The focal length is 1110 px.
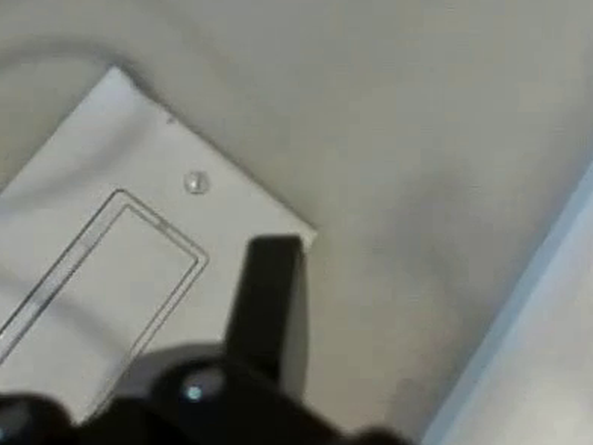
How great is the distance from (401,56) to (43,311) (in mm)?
139

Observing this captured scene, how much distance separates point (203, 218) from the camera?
0.328 metres

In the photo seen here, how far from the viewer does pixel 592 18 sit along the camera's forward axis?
391 mm

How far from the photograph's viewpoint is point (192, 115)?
0.336 meters

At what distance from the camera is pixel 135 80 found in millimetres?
330

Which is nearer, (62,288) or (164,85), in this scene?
(62,288)

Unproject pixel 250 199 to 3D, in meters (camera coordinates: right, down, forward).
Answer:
(-0.013, -0.007, 0.334)

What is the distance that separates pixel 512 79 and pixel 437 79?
0.029 metres

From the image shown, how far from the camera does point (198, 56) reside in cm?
33.9

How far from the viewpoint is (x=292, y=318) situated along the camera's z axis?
140mm

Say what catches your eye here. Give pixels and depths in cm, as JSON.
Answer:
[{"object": "white switch plate", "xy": [79, 279], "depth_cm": 31.4}]

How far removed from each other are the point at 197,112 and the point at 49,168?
0.154 feet

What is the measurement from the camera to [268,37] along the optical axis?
34.7cm

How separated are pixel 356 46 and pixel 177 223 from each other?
3.33 inches

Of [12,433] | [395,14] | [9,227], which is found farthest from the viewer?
[395,14]

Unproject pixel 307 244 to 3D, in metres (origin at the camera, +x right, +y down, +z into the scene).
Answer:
(0.004, 0.007, 0.343)

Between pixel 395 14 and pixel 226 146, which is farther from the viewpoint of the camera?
pixel 395 14

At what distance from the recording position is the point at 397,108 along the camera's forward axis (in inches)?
14.16
